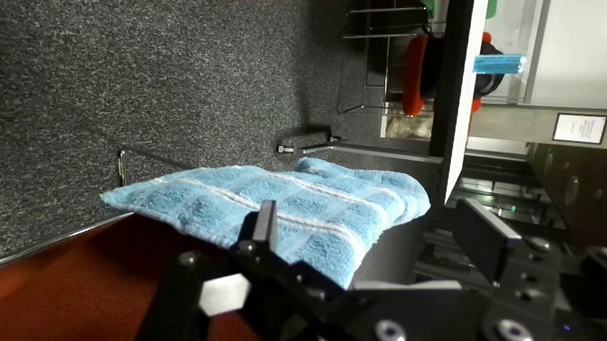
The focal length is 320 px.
What distance separates the light teal cloth near [308, 203] from the camera? Answer: 0.27 m
What distance separates pixel [576, 31] from the camera? Answer: 2.56 m
What distance separates pixel [576, 234] from the camera? Answer: 5.51 m
What distance separates pixel [501, 107] from the camera? Answer: 2.86 m
What distance separates pixel [106, 312] from the camera? Answer: 0.23 m
